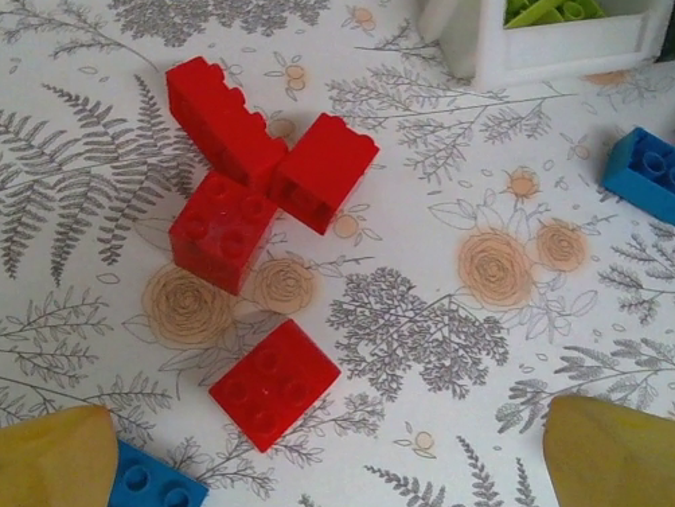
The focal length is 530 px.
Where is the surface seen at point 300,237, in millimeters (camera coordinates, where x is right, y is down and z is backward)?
(-18, -8, -247)

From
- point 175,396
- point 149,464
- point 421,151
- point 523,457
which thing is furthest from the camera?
point 421,151

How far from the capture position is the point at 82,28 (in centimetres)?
26.0

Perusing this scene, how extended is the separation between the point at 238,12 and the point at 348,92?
7.7 cm

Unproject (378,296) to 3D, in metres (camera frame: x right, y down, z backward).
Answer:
(0.019, 0.020, -0.245)

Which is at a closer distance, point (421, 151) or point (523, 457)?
point (523, 457)

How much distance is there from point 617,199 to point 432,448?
0.177 m

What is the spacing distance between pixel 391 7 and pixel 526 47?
0.090m

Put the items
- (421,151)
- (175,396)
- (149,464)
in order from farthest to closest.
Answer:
(421,151), (175,396), (149,464)

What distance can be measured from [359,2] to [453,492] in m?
0.266

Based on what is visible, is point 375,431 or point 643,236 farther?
point 643,236

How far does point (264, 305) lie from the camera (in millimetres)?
232

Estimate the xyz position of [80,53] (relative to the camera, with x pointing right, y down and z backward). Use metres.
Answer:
(-0.130, -0.101, -0.255)

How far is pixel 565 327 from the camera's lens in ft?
0.857

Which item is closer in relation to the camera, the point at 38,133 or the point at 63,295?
the point at 63,295

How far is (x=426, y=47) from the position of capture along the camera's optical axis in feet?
1.002

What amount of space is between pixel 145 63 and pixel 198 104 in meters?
0.062

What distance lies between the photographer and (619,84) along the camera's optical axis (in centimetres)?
32.9

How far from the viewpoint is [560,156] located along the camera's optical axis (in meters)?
0.298

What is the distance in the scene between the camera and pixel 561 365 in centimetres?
25.4

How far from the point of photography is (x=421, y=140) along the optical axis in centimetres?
28.1

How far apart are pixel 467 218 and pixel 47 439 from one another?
22.7 centimetres

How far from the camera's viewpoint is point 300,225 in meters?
0.249
